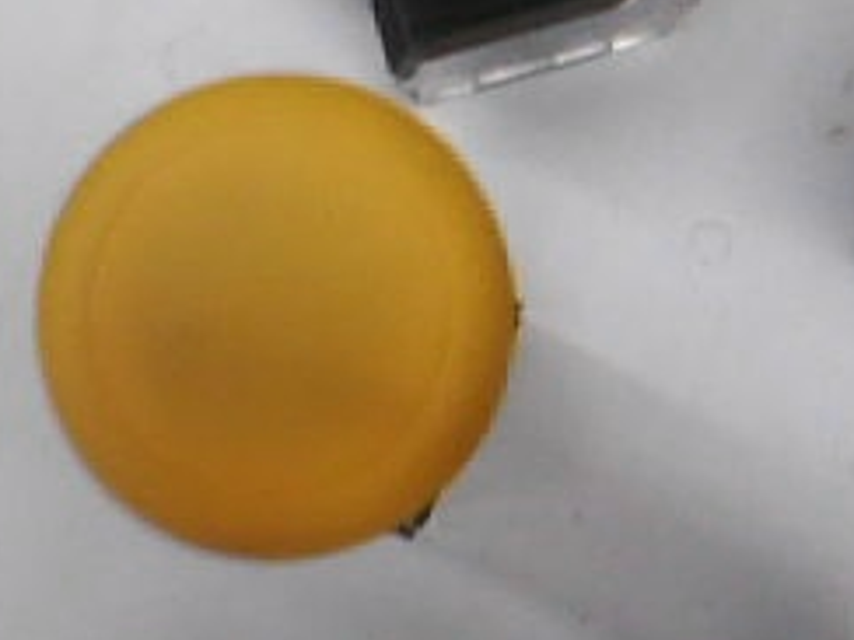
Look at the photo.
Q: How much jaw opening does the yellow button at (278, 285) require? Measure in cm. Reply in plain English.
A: The width across the yellow button at (278, 285) works out to 3.8 cm.
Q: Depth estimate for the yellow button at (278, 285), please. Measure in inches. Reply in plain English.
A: The distance from the camera to the yellow button at (278, 285) is 5.3 in.
